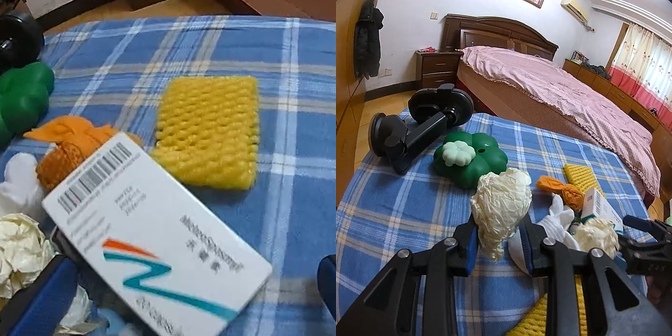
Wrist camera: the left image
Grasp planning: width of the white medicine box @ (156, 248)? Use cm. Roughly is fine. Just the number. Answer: 5
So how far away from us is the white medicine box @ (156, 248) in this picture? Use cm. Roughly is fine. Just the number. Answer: 11
